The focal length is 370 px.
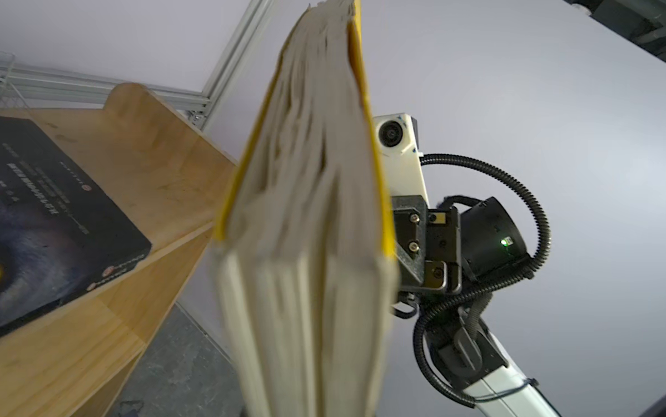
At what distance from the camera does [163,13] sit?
0.573 m

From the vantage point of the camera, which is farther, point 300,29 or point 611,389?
point 611,389

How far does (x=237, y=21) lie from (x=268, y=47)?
81 mm

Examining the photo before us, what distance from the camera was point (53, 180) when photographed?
0.797 feet

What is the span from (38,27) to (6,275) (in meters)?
0.408

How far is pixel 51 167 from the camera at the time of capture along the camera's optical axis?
0.251 meters

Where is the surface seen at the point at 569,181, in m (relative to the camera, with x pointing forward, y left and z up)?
(0.706, -0.414, 0.049)

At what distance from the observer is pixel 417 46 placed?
0.719m

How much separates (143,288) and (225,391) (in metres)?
0.408

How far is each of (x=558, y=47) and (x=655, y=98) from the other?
166 mm

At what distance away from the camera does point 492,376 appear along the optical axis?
39.7 centimetres

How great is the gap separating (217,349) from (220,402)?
0.383 feet

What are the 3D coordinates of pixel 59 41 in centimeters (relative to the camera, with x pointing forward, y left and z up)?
(46.1, 37.4, 21.2)

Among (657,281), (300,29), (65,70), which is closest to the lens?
(300,29)

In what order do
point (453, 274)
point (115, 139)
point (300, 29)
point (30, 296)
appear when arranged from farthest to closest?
point (115, 139) > point (453, 274) > point (30, 296) > point (300, 29)

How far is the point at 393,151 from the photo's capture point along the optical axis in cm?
32.8

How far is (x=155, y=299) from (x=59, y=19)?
1.201 ft

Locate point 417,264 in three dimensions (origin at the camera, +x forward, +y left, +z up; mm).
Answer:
(281, -59, -36)

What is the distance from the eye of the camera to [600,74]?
666 mm

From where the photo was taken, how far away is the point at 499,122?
71.5cm

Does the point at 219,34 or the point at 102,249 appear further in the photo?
the point at 219,34

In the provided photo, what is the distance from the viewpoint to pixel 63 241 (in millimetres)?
216
